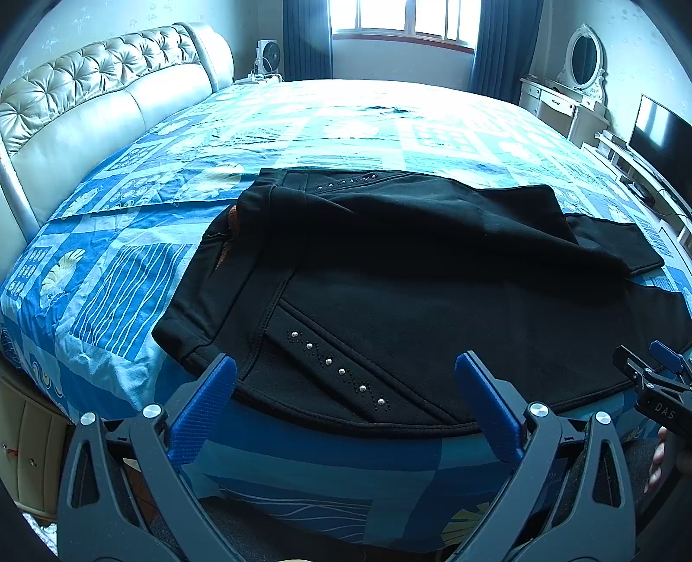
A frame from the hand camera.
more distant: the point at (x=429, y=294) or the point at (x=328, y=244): the point at (x=328, y=244)
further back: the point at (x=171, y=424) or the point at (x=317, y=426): the point at (x=317, y=426)
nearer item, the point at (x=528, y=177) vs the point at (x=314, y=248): the point at (x=314, y=248)
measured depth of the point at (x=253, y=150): 18.7 inches
